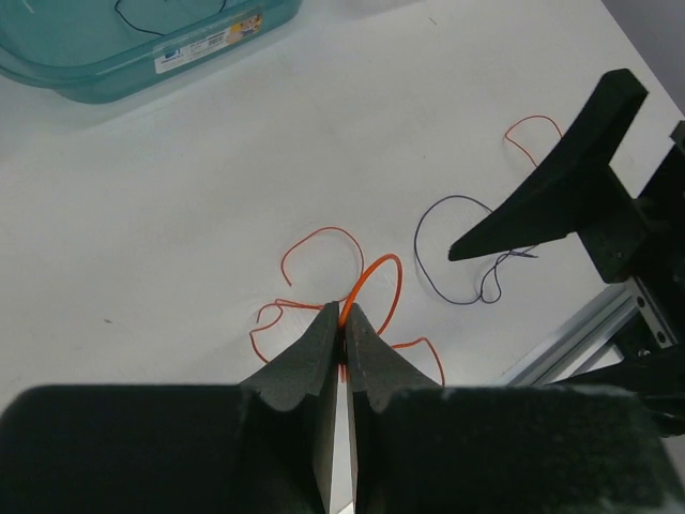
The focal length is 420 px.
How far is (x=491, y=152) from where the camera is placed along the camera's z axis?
527mm

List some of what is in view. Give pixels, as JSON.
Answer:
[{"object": "dark cable", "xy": [417, 260]}, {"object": "thin orange cable", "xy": [399, 281]}]

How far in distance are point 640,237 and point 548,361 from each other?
321 millimetres

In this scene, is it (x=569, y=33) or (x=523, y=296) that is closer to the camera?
(x=523, y=296)

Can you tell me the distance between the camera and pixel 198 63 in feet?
1.484

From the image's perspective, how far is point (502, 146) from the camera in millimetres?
533

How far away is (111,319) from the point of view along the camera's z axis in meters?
0.390

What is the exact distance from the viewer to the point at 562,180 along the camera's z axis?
0.692 feet

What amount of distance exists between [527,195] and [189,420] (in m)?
0.224

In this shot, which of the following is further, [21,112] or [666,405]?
[21,112]

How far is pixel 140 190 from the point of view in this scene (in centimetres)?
42.1

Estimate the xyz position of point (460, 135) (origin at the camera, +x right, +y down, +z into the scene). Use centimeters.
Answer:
(14.5, -16.0, 52.3)

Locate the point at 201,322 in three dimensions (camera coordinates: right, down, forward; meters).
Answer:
(-0.139, 0.057, 0.407)

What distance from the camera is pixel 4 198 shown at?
39.1 centimetres

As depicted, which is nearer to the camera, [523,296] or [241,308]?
[241,308]

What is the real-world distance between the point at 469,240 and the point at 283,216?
0.248 meters

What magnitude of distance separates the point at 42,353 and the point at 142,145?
0.221 m

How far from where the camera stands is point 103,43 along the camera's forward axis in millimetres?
444
